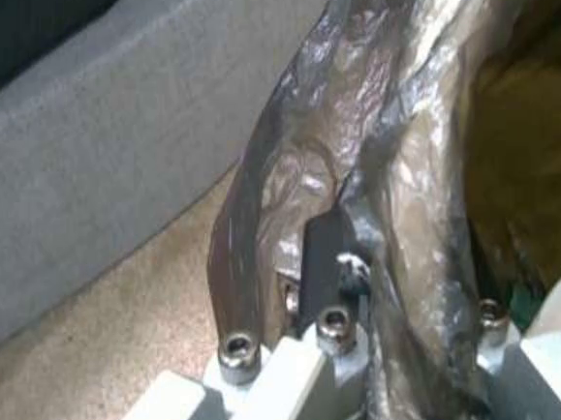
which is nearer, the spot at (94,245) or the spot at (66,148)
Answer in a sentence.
Comparing the spot at (94,245) and the spot at (66,148), the smaller distance from the camera belongs to the spot at (66,148).
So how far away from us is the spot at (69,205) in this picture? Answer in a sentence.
By my estimate, the spot at (69,205) is 44.5 centimetres from the camera.
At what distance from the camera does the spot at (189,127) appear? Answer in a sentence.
Seen from the camera, the spot at (189,127) lies at a depth of 49.1 centimetres.
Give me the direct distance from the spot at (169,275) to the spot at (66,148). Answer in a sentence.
The distance from the spot at (169,275) to the spot at (66,148) is 14.5 centimetres.
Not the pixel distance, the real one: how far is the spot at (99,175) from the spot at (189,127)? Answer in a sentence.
The direct distance between the spot at (99,175) and the spot at (189,127) works out to 9.4 centimetres.
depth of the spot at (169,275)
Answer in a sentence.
The estimated depth of the spot at (169,275) from the camera is 50.9 centimetres.
